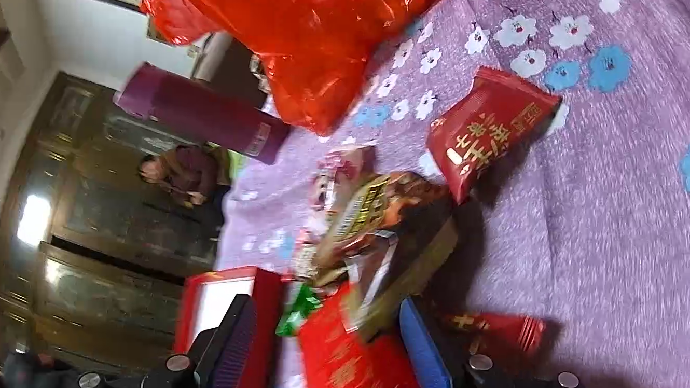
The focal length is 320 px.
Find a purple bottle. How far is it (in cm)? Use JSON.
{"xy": [156, 94], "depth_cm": 31.8}
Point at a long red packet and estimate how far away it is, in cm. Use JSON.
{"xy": [502, 108], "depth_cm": 12.6}
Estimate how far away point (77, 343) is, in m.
2.32
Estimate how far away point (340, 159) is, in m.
0.23
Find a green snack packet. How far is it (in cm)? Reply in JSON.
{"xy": [300, 302], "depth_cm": 22.2}
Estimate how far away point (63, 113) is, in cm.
247.2
